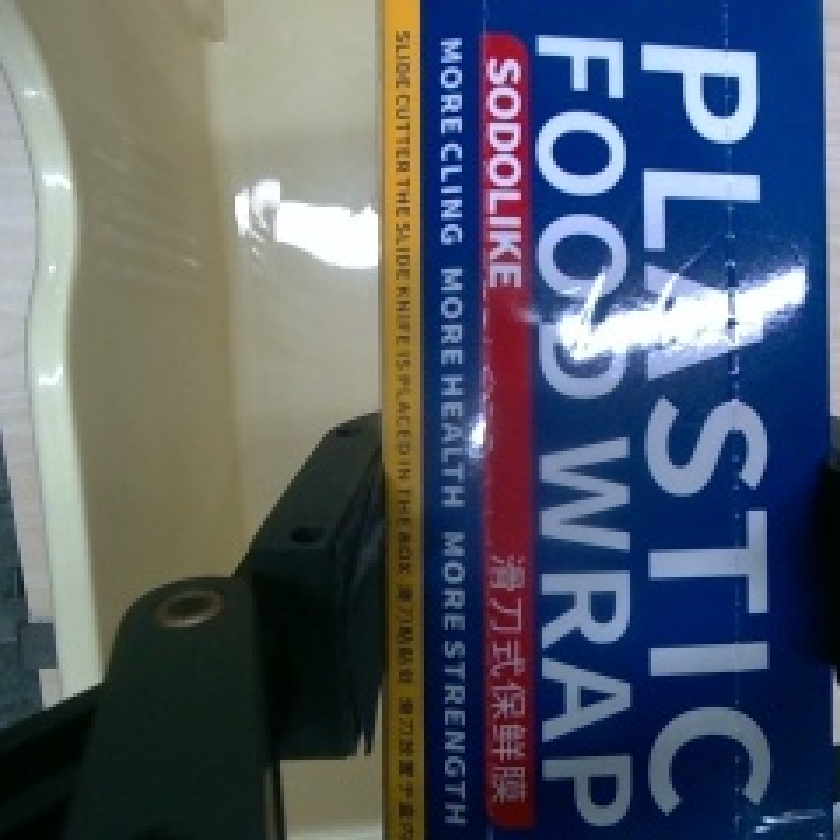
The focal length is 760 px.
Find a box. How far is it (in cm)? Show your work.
Location: (607, 708)
Edge pixels: (386, 420), (824, 417)
Size in the image = √((824 - 386)² + (420 - 417)²) = 438 px
True size ≈ 5.2 cm
Depth = focal length · true size / size in the image = 760 · 5.2 / 438 = 9.0 cm
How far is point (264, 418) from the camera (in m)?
0.335
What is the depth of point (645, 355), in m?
0.090
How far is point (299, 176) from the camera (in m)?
0.332
